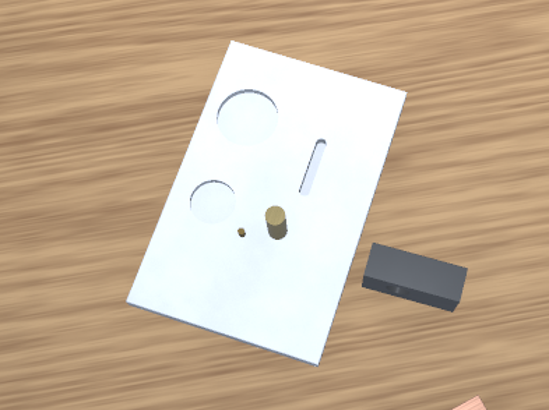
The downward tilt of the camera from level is 72 degrees.
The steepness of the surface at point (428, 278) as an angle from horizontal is 0 degrees.
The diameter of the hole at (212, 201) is 3 centimeters.
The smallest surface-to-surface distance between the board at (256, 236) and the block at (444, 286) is 1 centimeter.
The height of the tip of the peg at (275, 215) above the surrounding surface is 4 centimeters.
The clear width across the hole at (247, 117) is 5 centimeters.
